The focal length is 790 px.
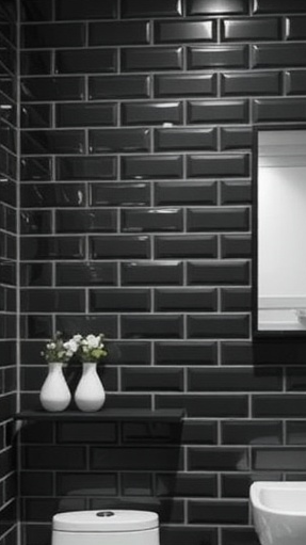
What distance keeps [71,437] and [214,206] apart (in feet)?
3.07

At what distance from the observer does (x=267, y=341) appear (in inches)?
104

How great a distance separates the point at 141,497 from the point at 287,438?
54 centimetres

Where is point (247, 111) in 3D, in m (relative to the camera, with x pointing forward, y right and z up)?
(2.72, 0.32, 0.54)

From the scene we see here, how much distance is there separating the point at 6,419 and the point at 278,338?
3.11 feet

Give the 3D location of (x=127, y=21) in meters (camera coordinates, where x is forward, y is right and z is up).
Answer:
(2.79, -0.08, 0.85)

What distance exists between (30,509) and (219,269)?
106 centimetres

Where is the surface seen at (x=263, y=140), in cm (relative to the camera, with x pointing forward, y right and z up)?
(267, 37, 44)

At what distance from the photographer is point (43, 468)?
2.70 meters

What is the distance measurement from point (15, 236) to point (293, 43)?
115 centimetres

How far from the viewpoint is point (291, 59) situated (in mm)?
2717

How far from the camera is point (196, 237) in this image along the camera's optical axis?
2.70m

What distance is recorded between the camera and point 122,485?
2.66 m

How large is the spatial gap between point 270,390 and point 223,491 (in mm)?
379

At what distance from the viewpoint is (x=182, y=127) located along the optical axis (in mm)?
2734

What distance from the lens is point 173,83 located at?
2749 mm

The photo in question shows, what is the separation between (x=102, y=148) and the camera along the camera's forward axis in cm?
277

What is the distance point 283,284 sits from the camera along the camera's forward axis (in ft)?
8.60
